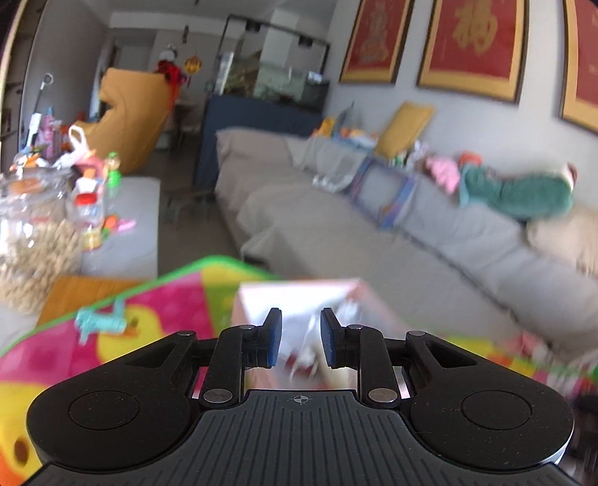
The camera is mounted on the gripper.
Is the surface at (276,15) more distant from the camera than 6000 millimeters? Nope
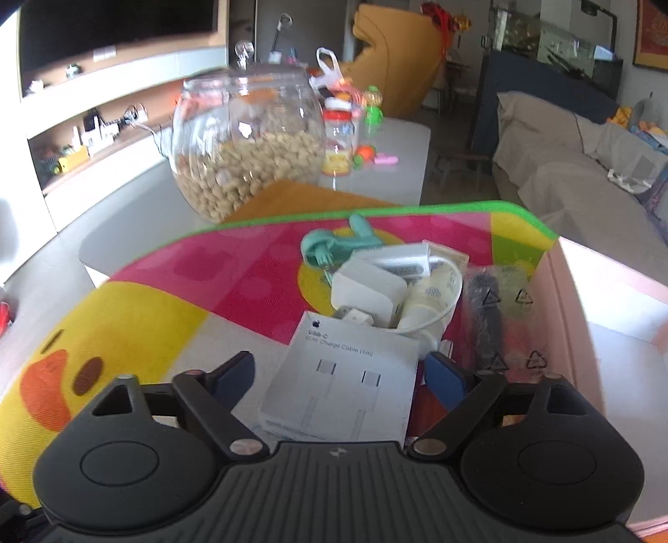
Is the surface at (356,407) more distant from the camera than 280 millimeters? Nope
